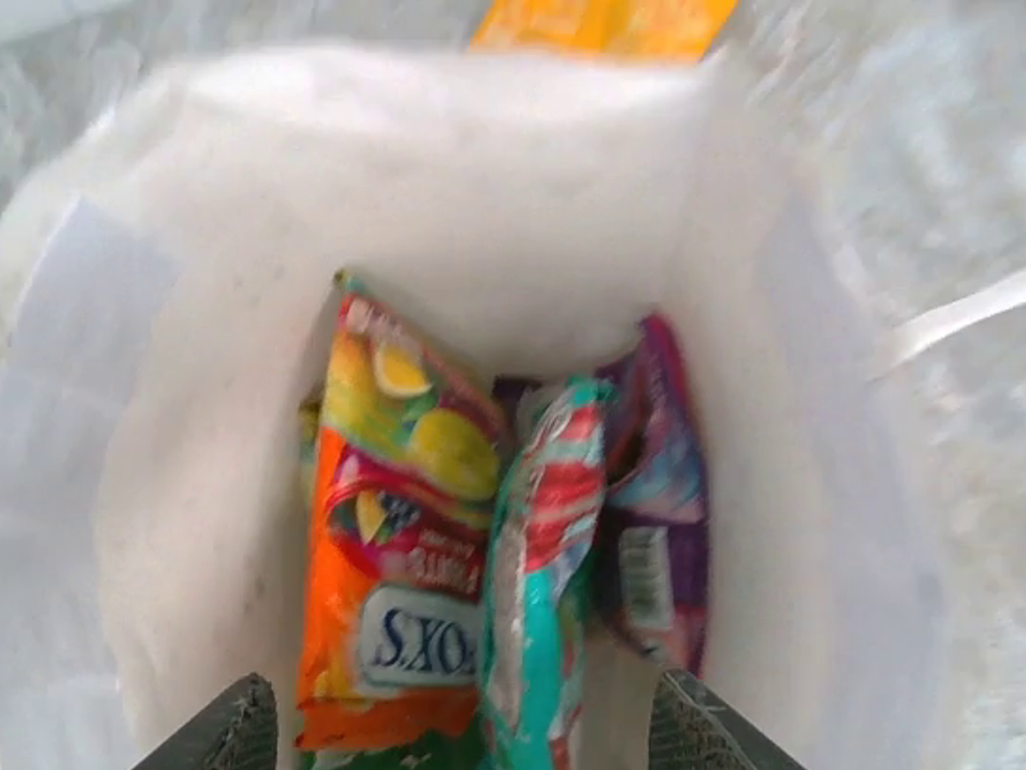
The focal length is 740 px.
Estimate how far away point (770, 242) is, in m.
0.157
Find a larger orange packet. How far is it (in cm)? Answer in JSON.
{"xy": [410, 438], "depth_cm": 27.4}
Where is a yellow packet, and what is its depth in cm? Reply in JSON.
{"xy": [632, 29], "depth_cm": 39.1}
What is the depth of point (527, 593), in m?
0.212
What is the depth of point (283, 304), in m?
0.240
